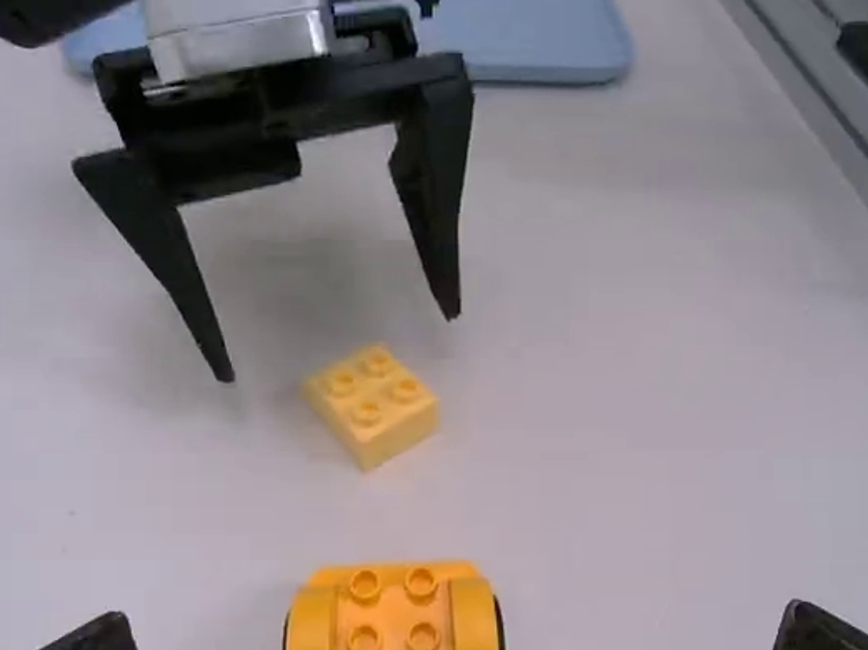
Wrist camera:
What gripper opening do I need for the yellow Lego block @ column 377, row 407? about 4 centimeters
Depth of the yellow Lego block @ column 377, row 407 from the viewer? about 23 centimeters
